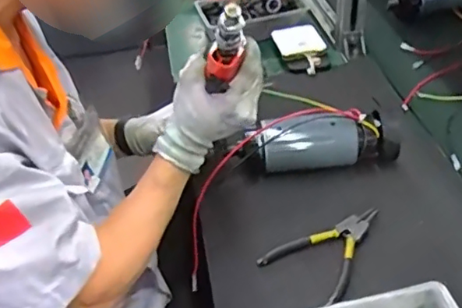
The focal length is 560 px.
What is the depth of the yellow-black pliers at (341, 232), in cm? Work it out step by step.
Edges: (257, 265), (377, 213)
Real size across the line of sight ≈ 15.6 cm
Size in pixels = sqrt((377 - 257)^2 + (265 - 213)^2) = 131 px
Depth = focal length * real size / size in pixels = 560 * 15.6 / 131 = 66.7 cm
